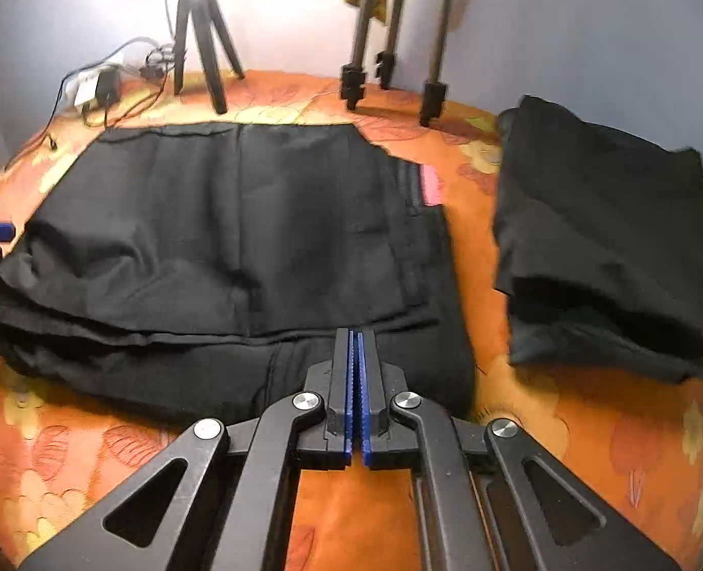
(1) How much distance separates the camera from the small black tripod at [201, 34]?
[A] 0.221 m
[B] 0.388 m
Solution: [A] 0.221 m
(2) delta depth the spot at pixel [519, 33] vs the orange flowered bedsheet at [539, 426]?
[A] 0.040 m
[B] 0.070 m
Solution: [B] 0.070 m
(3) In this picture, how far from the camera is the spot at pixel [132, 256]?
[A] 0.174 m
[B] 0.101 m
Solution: [A] 0.174 m
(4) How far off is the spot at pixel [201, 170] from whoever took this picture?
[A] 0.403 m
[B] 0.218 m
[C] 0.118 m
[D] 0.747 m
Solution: [B] 0.218 m
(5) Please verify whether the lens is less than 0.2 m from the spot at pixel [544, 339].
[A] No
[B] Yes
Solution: [B] Yes
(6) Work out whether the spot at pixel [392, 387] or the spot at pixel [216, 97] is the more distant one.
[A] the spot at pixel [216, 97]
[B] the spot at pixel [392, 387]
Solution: [A] the spot at pixel [216, 97]
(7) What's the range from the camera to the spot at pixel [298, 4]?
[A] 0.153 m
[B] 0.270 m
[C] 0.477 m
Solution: [B] 0.270 m
